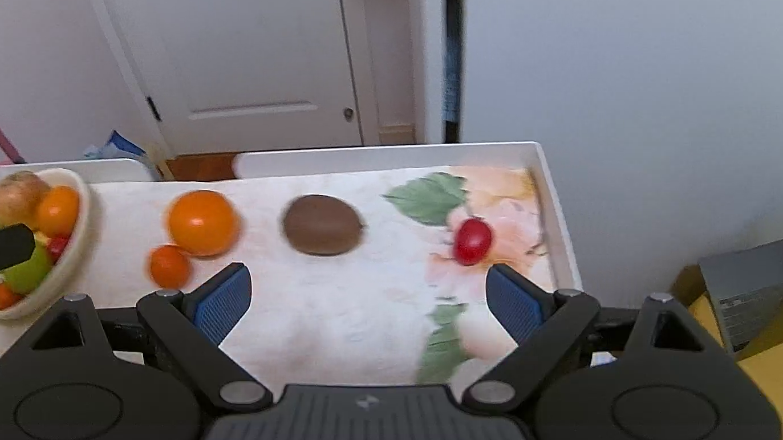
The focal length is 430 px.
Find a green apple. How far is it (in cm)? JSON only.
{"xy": [22, 277], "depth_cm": 27.3}
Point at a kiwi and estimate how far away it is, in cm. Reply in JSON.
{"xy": [320, 225], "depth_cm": 31.6}
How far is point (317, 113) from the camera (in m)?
1.439
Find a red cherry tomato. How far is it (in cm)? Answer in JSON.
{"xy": [475, 236], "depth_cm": 30.3}
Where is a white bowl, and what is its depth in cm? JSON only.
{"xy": [47, 292], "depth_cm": 29.3}
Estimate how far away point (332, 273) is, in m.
0.319
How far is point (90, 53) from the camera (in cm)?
114.1
